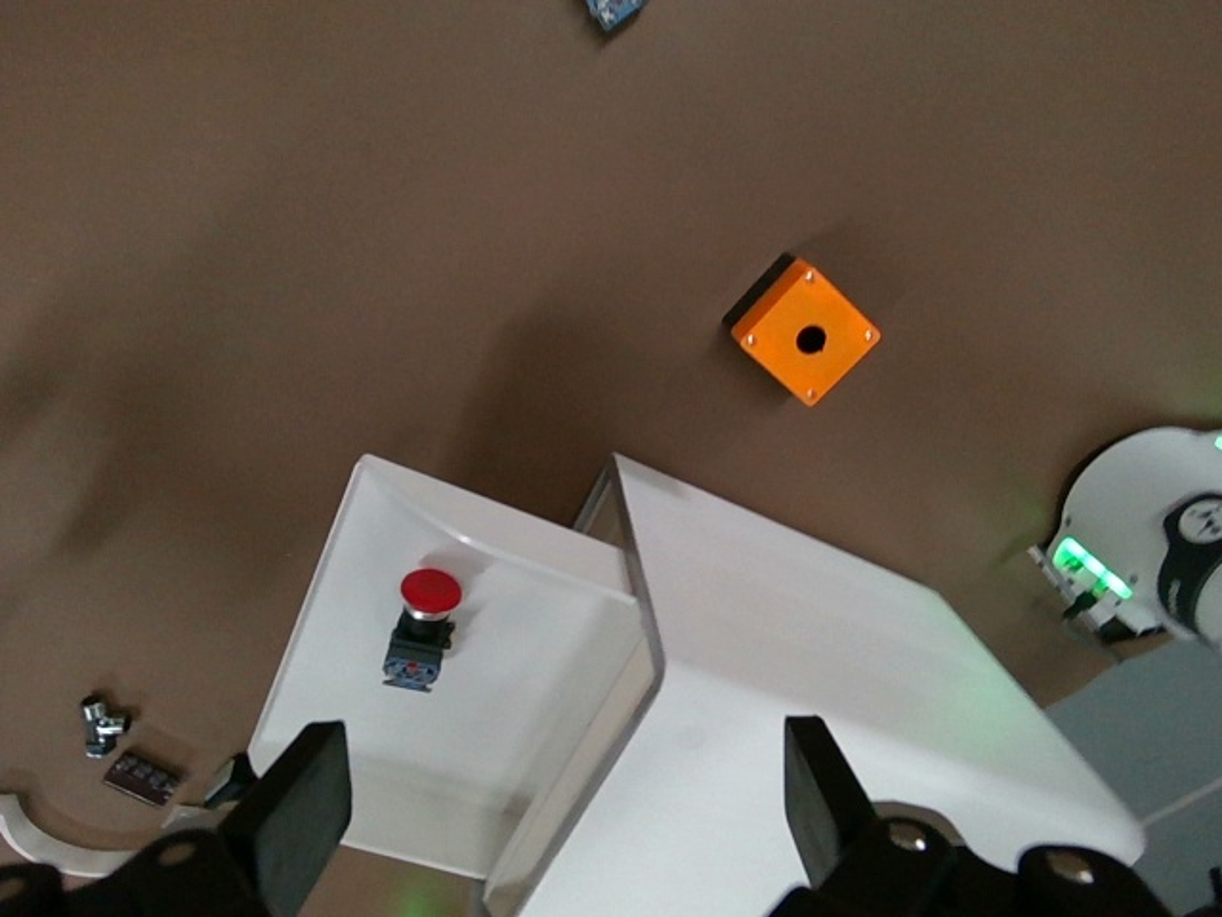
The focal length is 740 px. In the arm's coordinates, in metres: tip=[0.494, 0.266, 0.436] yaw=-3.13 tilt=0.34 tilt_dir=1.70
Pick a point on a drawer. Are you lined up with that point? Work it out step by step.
Drawer: pixel (323, 631)
Going straight down, the gripper lands at: (568, 283)
Error right in the picture ~ -0.178 m
Error up in the picture ~ -0.202 m
Picture right, in the arm's axes = (cos(yaw), sin(yaw)) = (cos(-3.13), sin(-3.13)) = (-1.000, -0.012)
Picture up, in the arm's axes = (-sin(yaw), cos(yaw)) = (0.012, -1.000)
Move = error right * picture right + error up * picture up = -0.178 * (-1.000, -0.012) + (-0.202) * (0.012, -1.000) = (0.176, 0.204) m
Target = tip + move = (0.494, 0.266) + (0.176, 0.204) = (0.670, 0.470) m
Length of the move = sqrt(0.176**2 + 0.204**2) = 0.269 m
Lined up (within 0.02 m)? 0.269 >= 0.02, so no
